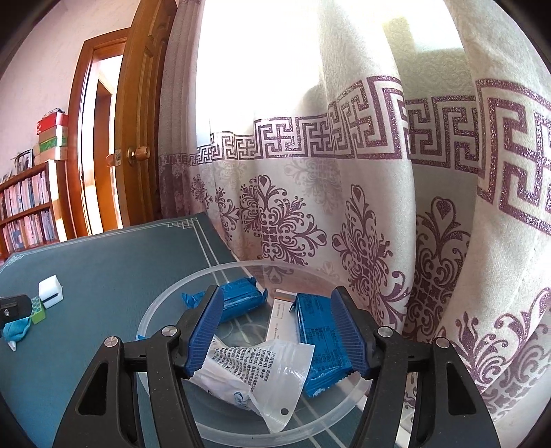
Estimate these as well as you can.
[INFO] nearest pick (pixel (157, 344), pixel (116, 243)): pixel (157, 344)
[INFO] camera-to-pixel (304, 254) distance (inches): 10.7
[INFO] farther object (pixel (126, 177) | pixel (178, 152)): pixel (178, 152)
[INFO] pixel (378, 191) depth estimate (inches): 4.5
